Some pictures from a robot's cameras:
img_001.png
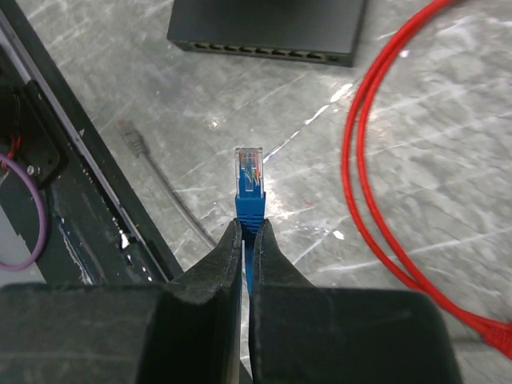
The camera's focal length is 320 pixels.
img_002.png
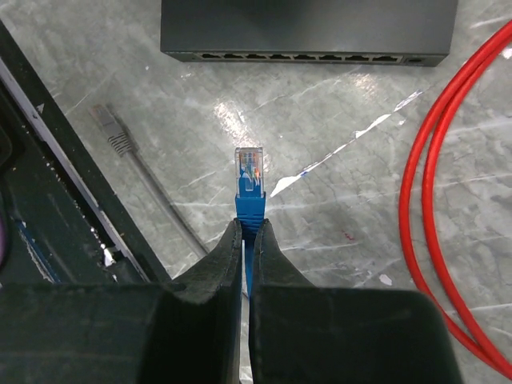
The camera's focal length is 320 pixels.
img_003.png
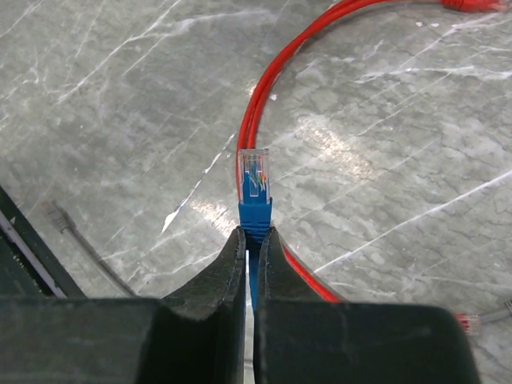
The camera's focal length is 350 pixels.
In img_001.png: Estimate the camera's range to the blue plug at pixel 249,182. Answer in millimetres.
approx. 138 mm
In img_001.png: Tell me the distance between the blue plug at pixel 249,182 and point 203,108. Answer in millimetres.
approx. 171 mm
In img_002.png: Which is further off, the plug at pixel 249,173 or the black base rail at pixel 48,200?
the black base rail
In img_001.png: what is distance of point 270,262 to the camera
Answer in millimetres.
approx. 94 mm
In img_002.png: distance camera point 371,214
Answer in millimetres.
approx. 194 mm
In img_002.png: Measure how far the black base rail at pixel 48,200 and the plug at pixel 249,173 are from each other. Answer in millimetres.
approx. 213 mm
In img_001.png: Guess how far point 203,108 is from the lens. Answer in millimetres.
approx. 286 mm
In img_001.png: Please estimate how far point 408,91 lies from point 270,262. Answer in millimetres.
approx. 194 mm
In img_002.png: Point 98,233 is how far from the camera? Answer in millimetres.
approx. 253 mm
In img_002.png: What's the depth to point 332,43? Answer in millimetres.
approx. 163 mm
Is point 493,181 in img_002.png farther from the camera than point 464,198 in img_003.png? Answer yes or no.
no
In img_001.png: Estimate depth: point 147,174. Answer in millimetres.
approx. 307 mm
